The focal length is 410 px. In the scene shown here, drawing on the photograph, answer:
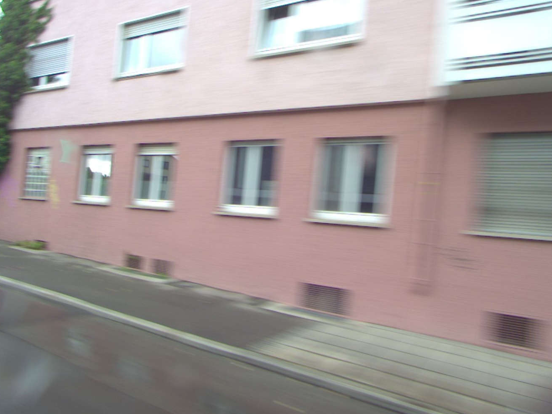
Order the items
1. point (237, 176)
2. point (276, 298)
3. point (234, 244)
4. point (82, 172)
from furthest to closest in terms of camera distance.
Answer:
point (82, 172) > point (237, 176) > point (234, 244) > point (276, 298)

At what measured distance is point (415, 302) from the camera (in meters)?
6.79

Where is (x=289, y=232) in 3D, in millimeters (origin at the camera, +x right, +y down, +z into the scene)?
(260, 474, 8033)

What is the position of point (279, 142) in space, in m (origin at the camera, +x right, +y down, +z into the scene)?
(0.08, -1.24, 8.44)

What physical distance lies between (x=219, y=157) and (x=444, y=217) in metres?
4.72

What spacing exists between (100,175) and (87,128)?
1.33 meters

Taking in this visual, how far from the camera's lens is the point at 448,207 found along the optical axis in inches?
265

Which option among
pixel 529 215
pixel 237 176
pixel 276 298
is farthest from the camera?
pixel 237 176

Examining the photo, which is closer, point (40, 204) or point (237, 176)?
point (237, 176)

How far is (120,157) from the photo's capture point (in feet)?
34.7

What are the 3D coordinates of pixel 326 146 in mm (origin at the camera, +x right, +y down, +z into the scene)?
(949, -1112, 8020)

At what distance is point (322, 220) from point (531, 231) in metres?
3.34

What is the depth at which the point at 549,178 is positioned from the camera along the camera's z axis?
6.23 metres

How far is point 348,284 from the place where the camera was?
290 inches

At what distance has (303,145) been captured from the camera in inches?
319

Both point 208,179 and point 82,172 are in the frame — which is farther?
point 82,172

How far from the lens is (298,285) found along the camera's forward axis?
7810mm

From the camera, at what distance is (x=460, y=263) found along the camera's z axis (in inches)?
258

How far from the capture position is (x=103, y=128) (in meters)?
11.0

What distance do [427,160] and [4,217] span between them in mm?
12693

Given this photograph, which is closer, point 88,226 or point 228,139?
point 228,139

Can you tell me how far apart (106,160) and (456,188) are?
10445 mm

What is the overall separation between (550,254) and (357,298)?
293 cm
